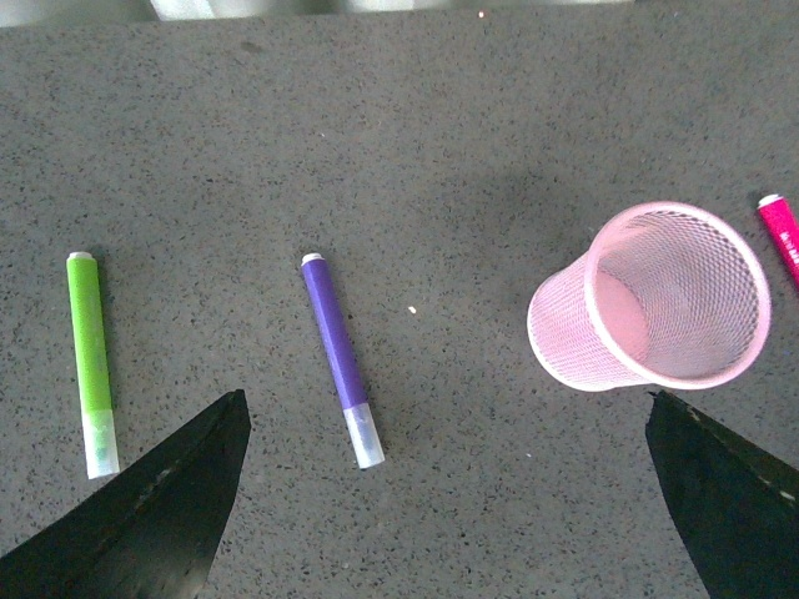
Where is the purple pen at (365, 437) relative to my fingertips, in my own frame? Give it in meters. A rough figure will do. Digits only. Use signs: + is right and up and forward. -> (-0.03, -0.14, 0.13)
Relative to the gripper, how far over to the left or right is the pink pen at (775, 211)? Give it in meters. A rough figure will do. Digits only. Use signs: + is right. -> 0.26
How far forward along the gripper's pointing direction does the pink pen at (775, 211) sit relative to the gripper's fingertips? Give it in meters. A rough figure will do. Digits only. -> 0.26
